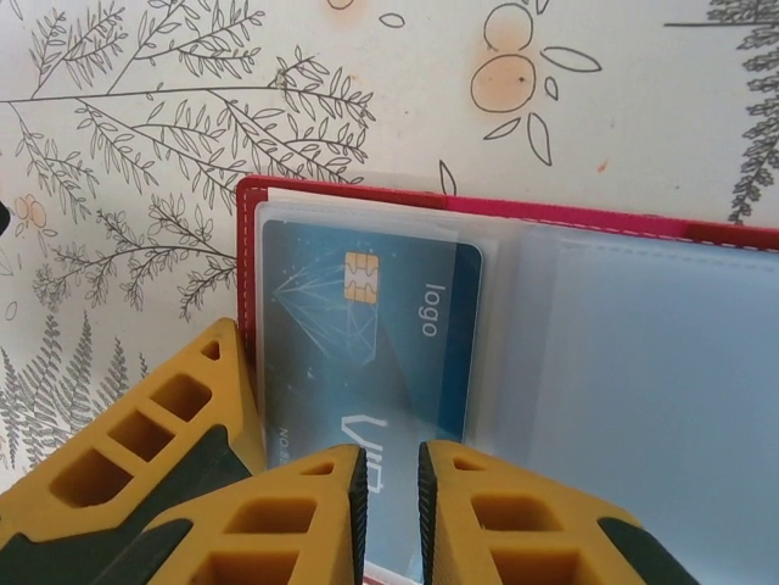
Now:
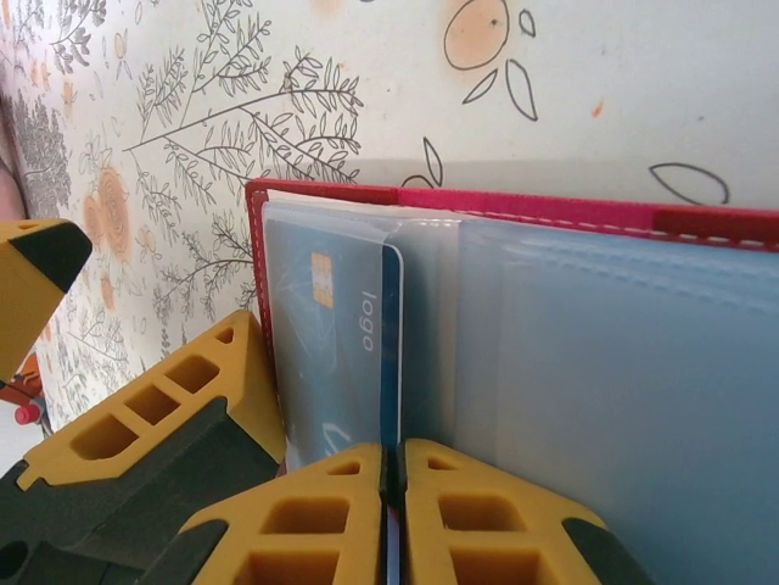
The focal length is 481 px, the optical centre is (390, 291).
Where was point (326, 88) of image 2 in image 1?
[332, 95]
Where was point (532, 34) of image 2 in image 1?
[555, 98]
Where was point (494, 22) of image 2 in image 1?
[522, 79]
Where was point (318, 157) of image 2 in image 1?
[313, 159]
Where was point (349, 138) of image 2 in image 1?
[355, 147]
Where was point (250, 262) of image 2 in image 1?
[204, 251]
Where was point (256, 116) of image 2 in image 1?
[231, 103]
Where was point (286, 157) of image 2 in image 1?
[270, 152]
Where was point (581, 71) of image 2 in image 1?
[592, 135]
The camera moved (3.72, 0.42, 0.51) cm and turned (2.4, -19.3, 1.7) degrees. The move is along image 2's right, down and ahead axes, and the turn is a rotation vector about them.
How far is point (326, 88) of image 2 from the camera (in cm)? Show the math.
Same point in image 1: (332, 95)
Lens distortion: small
With the camera's turn undone = (332, 95) rotated by (-2.4, 19.3, -1.7) degrees = (490, 115)
Disparity in x = 490 - 326 = 164 px
Pixels from centre = 490 - 390 = 100 px
Depth = (focal length · move right - pixels from centre · move ahead) / disparity = (481 · 3.72 - 100 · 0.51) / 164 = (1789.32 - 51) / 164 = 1738.32 / 164 = 10.6 cm
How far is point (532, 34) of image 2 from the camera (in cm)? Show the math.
Same point in image 1: (555, 98)
Lens distortion: small
With the camera's turn undone = (555, 98) rotated by (-2.4, 19.3, -1.7) degrees = (756, 77)
Disparity in x = 756 - 532 = 224 px
Pixels from centre = 756 - 390 = 366 px
Depth = (focal length · move right - pixels from centre · move ahead) / disparity = (481 · 3.72 - 366 · 0.51) / 224 = (1789.32 - 186.66) / 224 = 1602.66 / 224 = 7.2 cm
